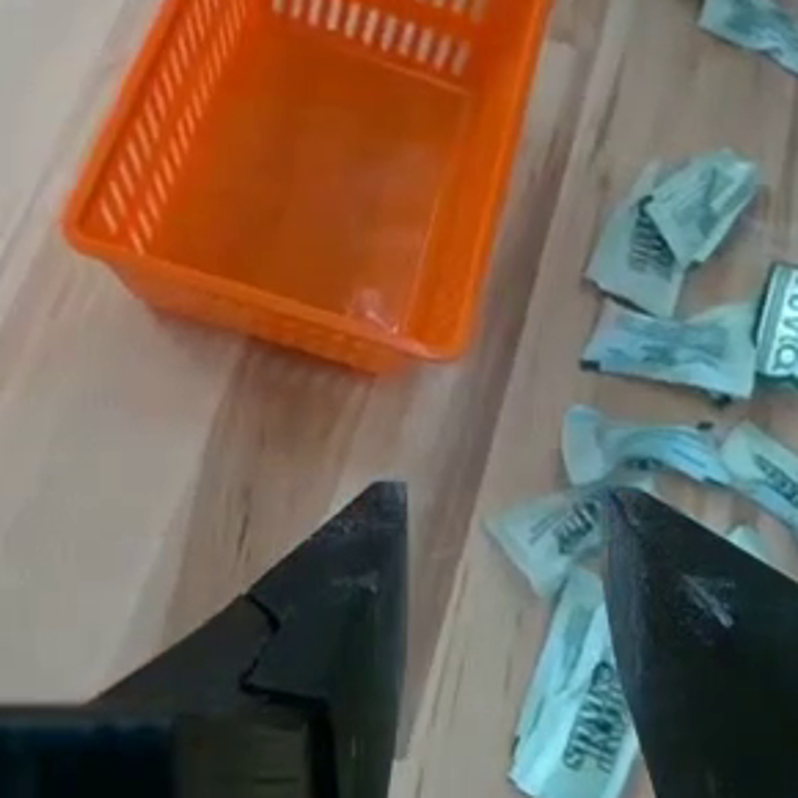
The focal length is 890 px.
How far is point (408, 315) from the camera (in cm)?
30.1
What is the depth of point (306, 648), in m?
0.07
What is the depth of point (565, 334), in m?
0.31
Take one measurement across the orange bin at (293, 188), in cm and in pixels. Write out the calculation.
Actual size ≈ 11.1 cm
Edges: (136, 60), (507, 184)
Size in pixels = √((507 − 136)² + (184 − 60)²) = 391 px
